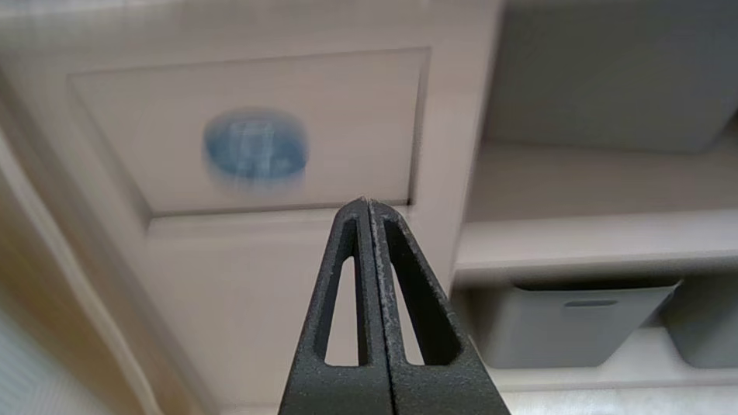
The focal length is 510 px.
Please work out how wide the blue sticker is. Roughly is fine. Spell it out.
ten centimetres
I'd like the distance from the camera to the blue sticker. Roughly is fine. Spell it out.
forty-nine centimetres
